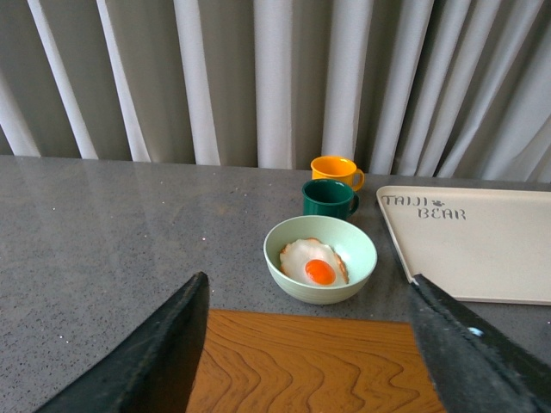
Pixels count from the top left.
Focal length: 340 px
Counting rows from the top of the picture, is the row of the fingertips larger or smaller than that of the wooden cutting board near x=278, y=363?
smaller
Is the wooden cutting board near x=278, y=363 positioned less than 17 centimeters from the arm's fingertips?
no
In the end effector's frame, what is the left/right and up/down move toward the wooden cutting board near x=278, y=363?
left 0.5 centimeters; down 21.2 centimeters
